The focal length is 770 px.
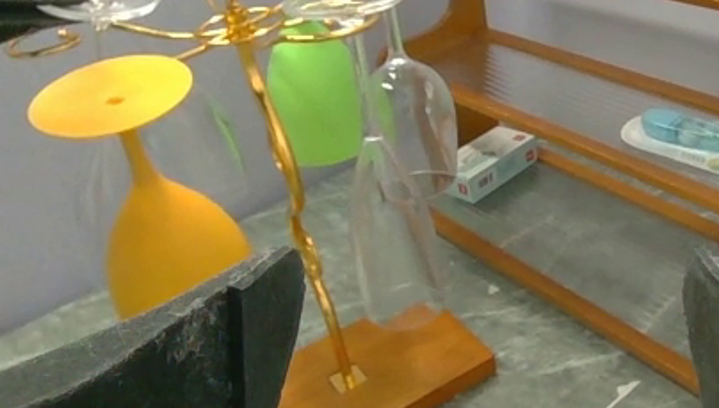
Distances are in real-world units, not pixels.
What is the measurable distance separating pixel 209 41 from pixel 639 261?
0.45 metres

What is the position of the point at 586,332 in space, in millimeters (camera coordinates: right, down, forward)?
(197, 112, 652)

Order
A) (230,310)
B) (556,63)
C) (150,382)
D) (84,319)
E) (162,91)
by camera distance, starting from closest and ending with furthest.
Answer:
1. (150,382)
2. (230,310)
3. (162,91)
4. (556,63)
5. (84,319)

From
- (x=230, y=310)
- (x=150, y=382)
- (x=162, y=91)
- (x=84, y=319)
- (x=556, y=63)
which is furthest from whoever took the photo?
(x=84, y=319)

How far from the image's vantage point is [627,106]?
2.188ft

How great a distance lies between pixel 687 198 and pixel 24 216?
63.9 cm

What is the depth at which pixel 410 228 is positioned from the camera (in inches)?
19.98

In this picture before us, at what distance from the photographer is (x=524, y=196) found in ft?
2.79

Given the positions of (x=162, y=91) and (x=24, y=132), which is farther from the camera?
(x=24, y=132)

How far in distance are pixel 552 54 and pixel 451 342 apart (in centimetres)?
32.7

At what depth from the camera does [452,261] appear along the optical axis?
784 millimetres

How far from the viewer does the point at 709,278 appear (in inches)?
4.76

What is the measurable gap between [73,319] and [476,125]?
46.7cm

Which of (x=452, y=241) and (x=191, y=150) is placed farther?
(x=191, y=150)

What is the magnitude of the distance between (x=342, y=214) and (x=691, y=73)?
16.46 inches

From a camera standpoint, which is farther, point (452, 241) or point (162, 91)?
point (452, 241)

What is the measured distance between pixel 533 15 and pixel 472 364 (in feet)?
1.59

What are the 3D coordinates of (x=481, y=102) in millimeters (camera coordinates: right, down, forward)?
(115, -95, 717)

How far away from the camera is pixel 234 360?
0.402ft

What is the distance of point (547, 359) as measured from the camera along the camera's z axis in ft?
2.10

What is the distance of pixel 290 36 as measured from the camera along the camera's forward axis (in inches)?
16.04

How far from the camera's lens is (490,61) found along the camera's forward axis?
32.22 inches

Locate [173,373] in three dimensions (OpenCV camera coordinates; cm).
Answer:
(-2.2, 2.1, 10.4)
